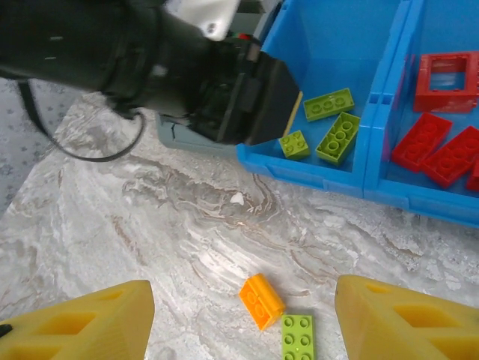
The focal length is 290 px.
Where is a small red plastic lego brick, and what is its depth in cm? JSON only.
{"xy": [429, 131], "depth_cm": 32.5}
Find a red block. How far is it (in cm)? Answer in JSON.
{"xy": [451, 161], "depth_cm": 29.8}
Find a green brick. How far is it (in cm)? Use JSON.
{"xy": [338, 101], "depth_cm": 39.9}
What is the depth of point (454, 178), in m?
0.297
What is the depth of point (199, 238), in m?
0.406
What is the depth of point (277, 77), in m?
0.187
